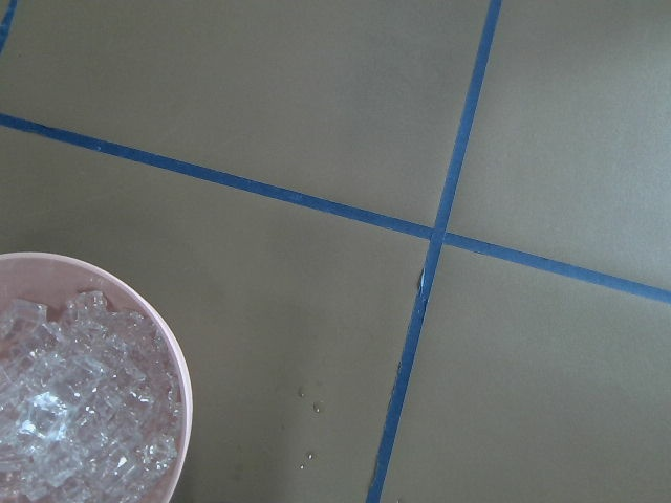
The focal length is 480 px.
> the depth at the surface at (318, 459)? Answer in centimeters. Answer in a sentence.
The distance between the lens and the surface at (318, 459) is 37.2cm.
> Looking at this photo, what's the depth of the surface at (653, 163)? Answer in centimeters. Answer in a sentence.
The surface at (653, 163) sits 41.1cm from the camera.
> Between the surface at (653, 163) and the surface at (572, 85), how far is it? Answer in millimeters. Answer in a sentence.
Going straight from the surface at (572, 85) to the surface at (653, 163) covers 96mm.
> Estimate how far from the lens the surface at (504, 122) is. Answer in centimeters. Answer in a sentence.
Measured from the camera, the surface at (504, 122) is 41.3cm away.
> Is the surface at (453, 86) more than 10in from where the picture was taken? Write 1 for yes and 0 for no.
1
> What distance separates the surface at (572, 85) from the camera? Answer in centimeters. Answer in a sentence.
The camera sees the surface at (572, 85) at a depth of 41.9cm.
